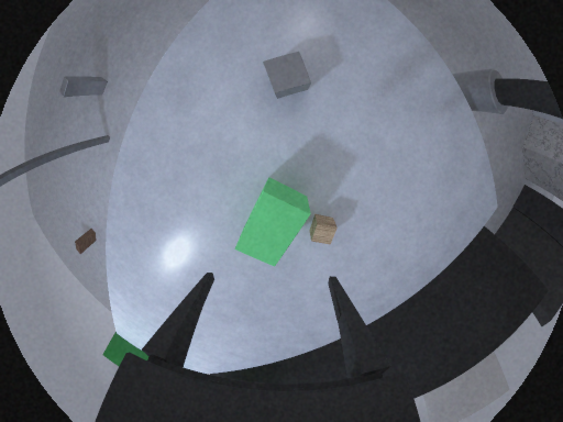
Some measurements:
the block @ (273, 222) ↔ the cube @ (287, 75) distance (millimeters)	155
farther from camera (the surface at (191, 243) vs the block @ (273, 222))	surface at (191, 243)
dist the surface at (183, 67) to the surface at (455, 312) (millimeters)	803
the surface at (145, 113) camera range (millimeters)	194
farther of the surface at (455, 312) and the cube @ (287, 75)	surface at (455, 312)
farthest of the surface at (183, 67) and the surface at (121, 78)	surface at (121, 78)
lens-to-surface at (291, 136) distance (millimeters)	209
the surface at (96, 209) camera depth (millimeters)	1130
